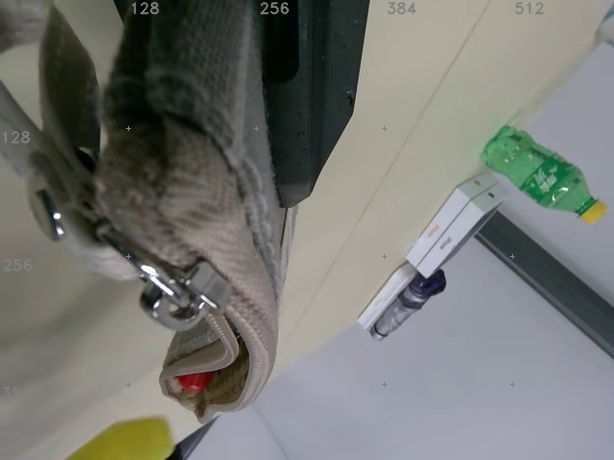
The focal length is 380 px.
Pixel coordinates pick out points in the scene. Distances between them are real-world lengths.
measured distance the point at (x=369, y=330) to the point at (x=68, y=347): 63.5 centimetres
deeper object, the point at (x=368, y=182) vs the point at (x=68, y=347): The point at (x=368, y=182)
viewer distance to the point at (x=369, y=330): 77.3 centimetres
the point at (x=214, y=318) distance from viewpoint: 7.7 centimetres
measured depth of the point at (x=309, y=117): 6.1 centimetres
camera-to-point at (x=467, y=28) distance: 25.4 centimetres
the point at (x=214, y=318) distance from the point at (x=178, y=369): 5.9 centimetres
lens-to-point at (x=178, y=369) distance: 12.3 centimetres
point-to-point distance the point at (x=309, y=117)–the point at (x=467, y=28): 25.1 centimetres
